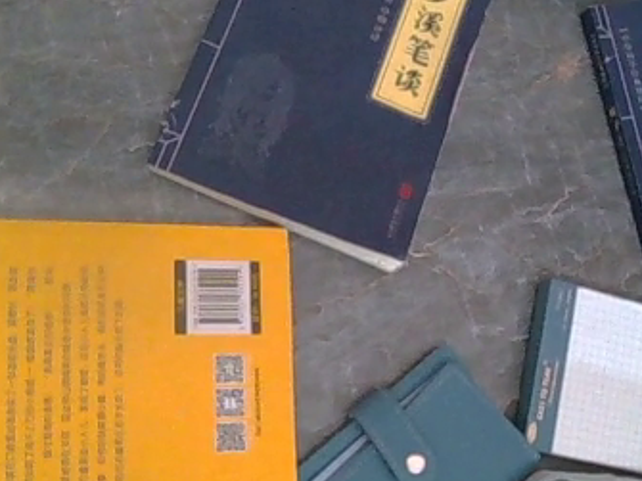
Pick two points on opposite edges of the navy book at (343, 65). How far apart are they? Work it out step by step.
Actual span ~ 12.8 cm
Edge pixels: (215, 9), (452, 114)
Span in the image = sqrt((452 - 215)**2 + (114 - 9)**2) = 259 px
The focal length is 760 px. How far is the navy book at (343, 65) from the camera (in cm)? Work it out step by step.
Distance = focal length * actual span / span in the image = 760 * 12.8 / 259 = 37.6 cm
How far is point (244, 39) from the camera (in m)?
0.37
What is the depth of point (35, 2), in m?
0.34
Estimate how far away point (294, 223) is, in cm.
36.0
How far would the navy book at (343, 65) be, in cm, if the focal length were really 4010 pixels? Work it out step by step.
Distance = focal length * actual span / span in the image = 4010 * 12.8 / 259 = 198.2 cm
